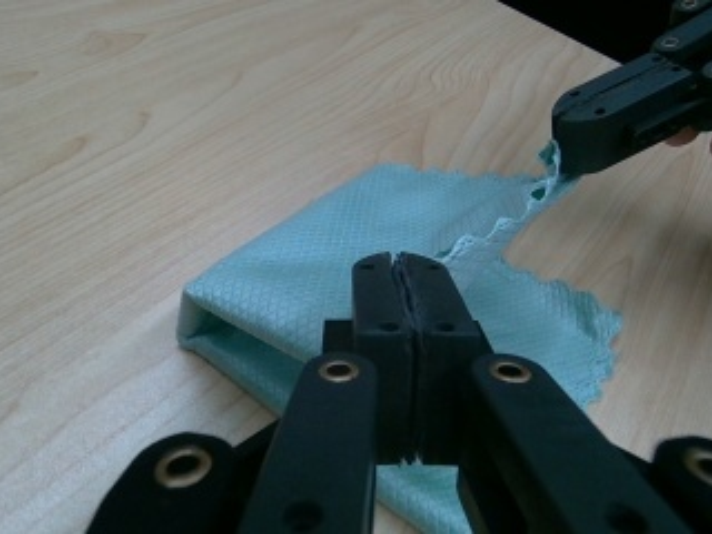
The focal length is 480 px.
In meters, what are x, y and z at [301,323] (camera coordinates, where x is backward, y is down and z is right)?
(-0.129, 0.015, -0.015)

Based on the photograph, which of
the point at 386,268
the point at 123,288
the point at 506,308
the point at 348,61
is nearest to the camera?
the point at 386,268

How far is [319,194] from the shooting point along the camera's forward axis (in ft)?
0.754

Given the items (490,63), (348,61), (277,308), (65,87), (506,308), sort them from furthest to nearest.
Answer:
1. (490,63)
2. (348,61)
3. (65,87)
4. (506,308)
5. (277,308)

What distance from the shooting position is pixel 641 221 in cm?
27.0

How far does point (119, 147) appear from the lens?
22.1 centimetres

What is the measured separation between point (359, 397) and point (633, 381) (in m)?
0.178

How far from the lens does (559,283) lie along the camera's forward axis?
8.80 inches

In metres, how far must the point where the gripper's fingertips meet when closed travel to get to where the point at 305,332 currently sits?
0.026

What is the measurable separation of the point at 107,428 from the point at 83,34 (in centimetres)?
23.4

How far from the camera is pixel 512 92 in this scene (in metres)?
0.332

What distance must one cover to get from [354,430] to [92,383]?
0.126 metres

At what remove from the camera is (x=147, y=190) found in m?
0.208

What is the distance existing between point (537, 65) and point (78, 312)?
353mm

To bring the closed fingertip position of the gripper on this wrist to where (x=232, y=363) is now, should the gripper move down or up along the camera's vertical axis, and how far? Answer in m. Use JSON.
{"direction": "down", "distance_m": 0.025}

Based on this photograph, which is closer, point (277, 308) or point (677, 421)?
point (277, 308)

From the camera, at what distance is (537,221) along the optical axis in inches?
9.89

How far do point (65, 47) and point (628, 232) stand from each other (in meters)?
0.322

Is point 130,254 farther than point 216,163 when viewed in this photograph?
No

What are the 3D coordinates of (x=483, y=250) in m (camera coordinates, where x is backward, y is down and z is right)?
(-0.146, -0.005, 0.038)

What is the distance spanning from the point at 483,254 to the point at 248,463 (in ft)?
0.340

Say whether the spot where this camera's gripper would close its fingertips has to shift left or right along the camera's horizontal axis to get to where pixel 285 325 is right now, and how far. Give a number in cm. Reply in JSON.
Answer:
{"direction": "left", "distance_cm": 2.6}

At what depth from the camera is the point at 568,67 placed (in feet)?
1.234

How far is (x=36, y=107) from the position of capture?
0.226 meters

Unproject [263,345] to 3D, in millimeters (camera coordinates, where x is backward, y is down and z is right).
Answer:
(-168, 28, -32)

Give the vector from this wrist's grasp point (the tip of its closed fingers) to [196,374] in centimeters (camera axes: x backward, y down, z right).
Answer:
(-4.8, 2.9, -6.1)

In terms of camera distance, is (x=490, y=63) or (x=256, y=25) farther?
(x=490, y=63)
